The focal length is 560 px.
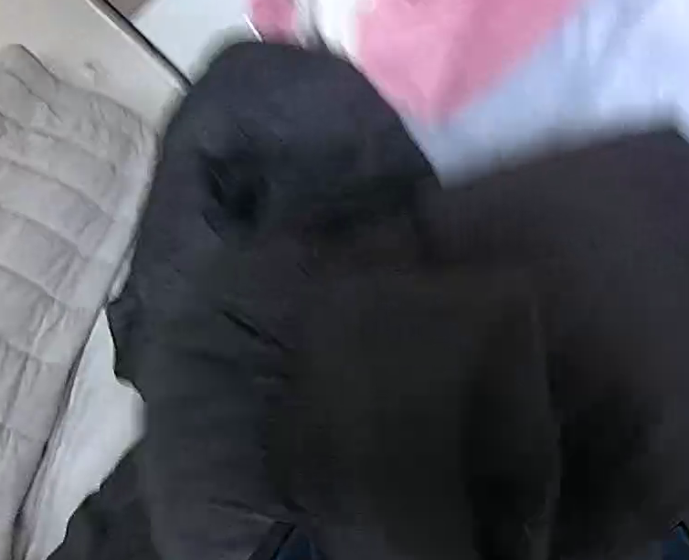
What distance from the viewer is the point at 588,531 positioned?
14.6 cm

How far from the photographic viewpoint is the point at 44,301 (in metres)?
0.960

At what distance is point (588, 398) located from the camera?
0.167 meters

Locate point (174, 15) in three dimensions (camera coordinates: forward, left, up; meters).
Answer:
(1.913, 0.690, 0.998)

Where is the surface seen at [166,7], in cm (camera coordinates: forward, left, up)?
(189.6, 72.0, 102.6)

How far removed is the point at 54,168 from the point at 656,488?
132.5cm

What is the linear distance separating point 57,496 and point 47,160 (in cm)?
86.6

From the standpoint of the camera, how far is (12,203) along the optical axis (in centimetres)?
103.6

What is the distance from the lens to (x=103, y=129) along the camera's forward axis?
134.9 cm

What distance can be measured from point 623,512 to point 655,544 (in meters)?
0.014

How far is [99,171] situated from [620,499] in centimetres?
134.0

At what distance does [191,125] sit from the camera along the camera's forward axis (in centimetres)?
33.2

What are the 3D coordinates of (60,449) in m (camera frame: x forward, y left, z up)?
(0.632, 0.371, -0.191)

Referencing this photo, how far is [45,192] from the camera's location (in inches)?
43.71

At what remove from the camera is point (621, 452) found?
0.151 m

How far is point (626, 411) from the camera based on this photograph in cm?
15.7
